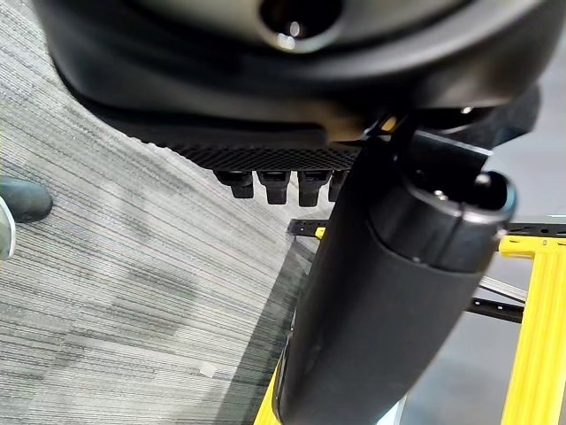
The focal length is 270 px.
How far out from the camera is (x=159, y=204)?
0.582 metres

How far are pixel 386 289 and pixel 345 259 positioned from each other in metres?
0.012

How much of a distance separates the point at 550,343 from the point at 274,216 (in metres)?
0.608

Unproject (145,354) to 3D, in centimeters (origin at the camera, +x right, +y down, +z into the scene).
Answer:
(-33.0, 28.8, 58.8)

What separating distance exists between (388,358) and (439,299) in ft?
0.077

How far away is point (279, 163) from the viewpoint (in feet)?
0.352

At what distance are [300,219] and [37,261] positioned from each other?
596 mm

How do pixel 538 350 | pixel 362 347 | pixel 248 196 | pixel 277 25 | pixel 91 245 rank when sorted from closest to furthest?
pixel 277 25
pixel 362 347
pixel 248 196
pixel 538 350
pixel 91 245

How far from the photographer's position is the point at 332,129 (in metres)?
0.060

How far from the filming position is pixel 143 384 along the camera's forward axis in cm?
58.9

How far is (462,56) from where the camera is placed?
0.138 ft

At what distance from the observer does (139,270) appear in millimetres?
569

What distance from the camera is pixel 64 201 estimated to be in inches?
19.24

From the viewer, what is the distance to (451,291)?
6.4 cm

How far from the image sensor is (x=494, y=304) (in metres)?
0.636

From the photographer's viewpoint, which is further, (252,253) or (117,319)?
(252,253)

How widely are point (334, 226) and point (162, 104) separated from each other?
5.0cm

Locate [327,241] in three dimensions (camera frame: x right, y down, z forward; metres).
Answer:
(0.009, 0.005, 0.079)

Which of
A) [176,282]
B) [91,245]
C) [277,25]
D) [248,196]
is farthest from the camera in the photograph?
[176,282]

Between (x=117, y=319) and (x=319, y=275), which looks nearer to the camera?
(x=319, y=275)

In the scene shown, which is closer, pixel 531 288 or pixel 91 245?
pixel 531 288

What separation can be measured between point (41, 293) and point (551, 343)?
2.636 feet

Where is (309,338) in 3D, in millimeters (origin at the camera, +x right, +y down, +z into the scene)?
(4, 35, 82)
